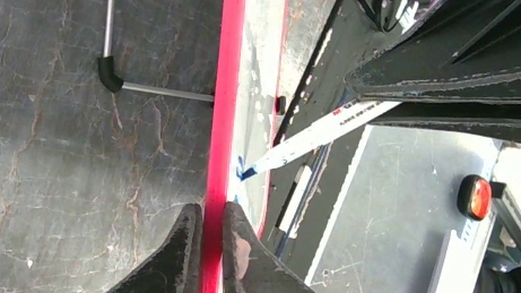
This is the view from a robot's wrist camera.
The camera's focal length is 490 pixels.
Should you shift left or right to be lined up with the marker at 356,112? Right, I think.
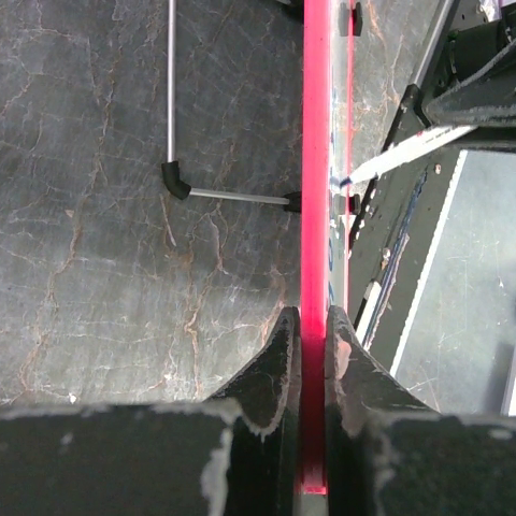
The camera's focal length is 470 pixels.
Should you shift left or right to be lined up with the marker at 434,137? Right, I think.
